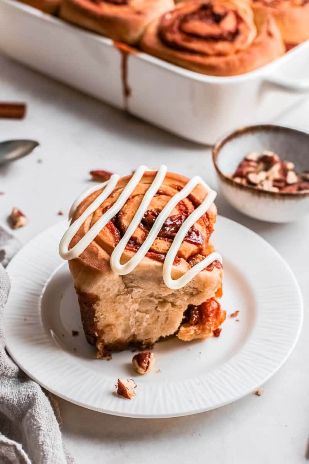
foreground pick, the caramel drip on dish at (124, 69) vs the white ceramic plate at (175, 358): the white ceramic plate
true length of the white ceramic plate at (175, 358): 0.165 meters
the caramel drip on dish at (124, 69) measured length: 0.052 meters
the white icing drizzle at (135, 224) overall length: 0.083 meters
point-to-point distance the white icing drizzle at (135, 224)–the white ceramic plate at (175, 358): 0.079 meters
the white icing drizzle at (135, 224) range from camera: 0.449 meters
